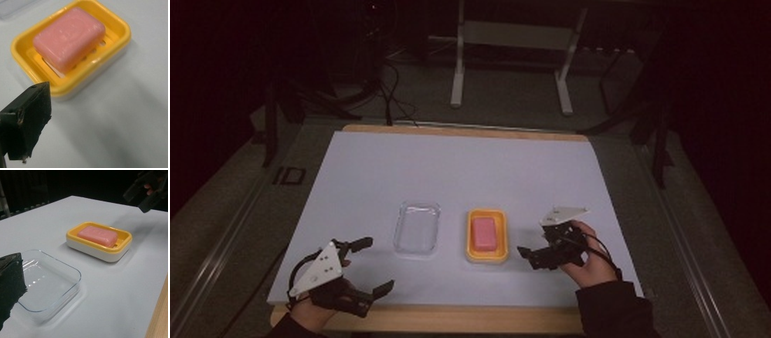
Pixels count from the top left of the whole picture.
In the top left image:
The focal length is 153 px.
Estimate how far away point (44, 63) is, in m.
0.191
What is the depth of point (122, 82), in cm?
19.6
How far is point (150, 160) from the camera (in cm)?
16.2
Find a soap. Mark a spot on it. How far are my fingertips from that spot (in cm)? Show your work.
Where the fingertips would meet: at (107, 92), depth ≈ 11.2 cm
Soap: at (68, 36), depth ≈ 17.1 cm
Forward = object depth - fingertip depth = 17.1 - 11.2 = 5.9 cm
Right of the fingertips ≈ -3.8 cm
Down from the fingertips ≈ -5.9 cm
Distance = √(forward² + right² + down²) = √(5.9² + (-3.8)² + (-5.9)²) = 9.2 cm
